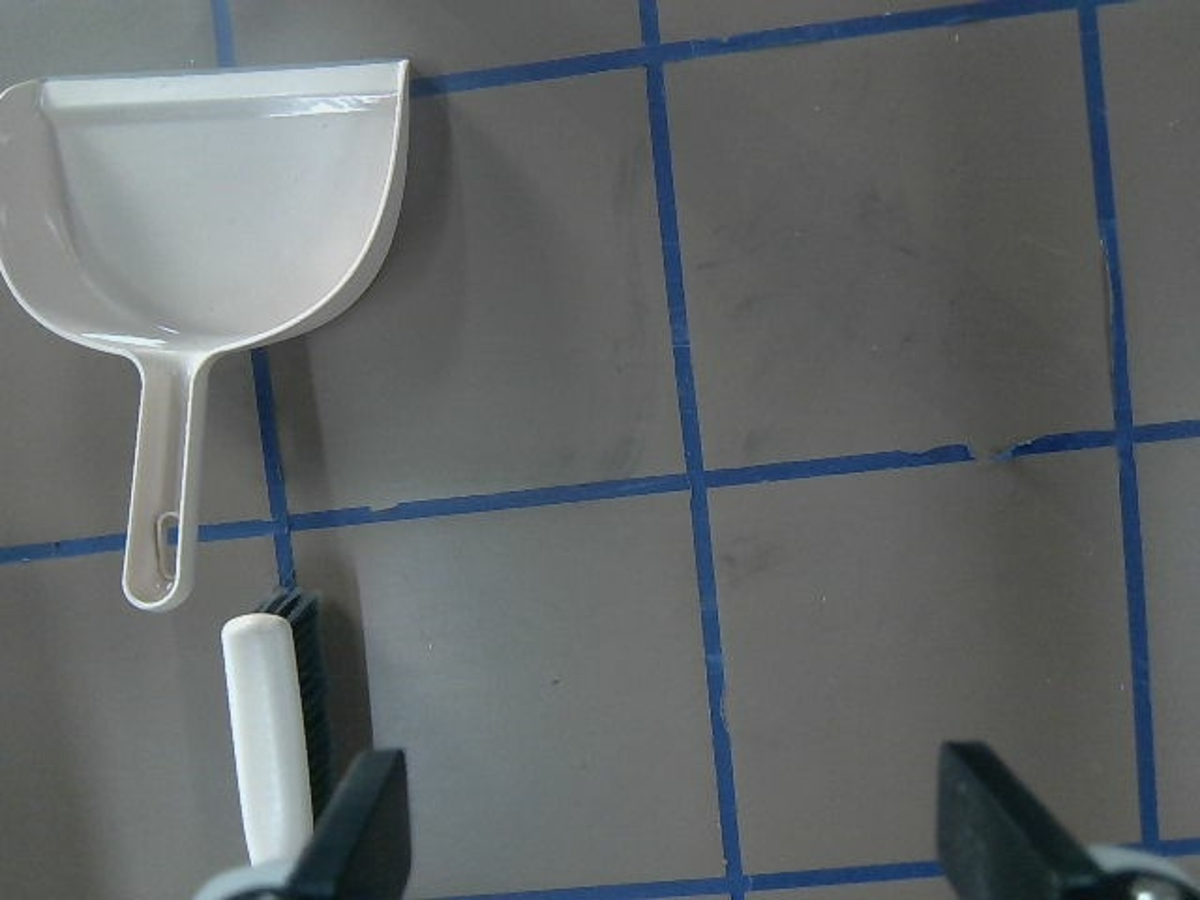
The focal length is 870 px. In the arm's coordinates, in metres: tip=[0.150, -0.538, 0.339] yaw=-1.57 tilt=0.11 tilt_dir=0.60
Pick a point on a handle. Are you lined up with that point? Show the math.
Handle: pixel (164, 497)
Going straight down, the gripper lands at: (666, 550)
Offset right in the image ≈ -0.256 m
Offset up in the image ≈ 0.038 m
Image right, in the arm's axes = (cos(yaw), sin(yaw)) = (cos(-1.57), sin(-1.57)) = (0.001, -1.000)
Image up, in the arm's axes = (-sin(yaw), cos(yaw)) = (1.000, 0.001)
Move = offset right × image right + offset up × image up = -0.256 × (0.001, -1.000) + 0.038 × (1.000, 0.001) = (0.038, 0.256) m
New position = tip + move = (0.150, -0.538) + (0.038, 0.256) = (0.188, -0.282) m
Distance to move = √(0.038² + 0.256²) = 0.259 m
Lined up (within 0.02 m)? 0.259 ≥ 0.02, so no
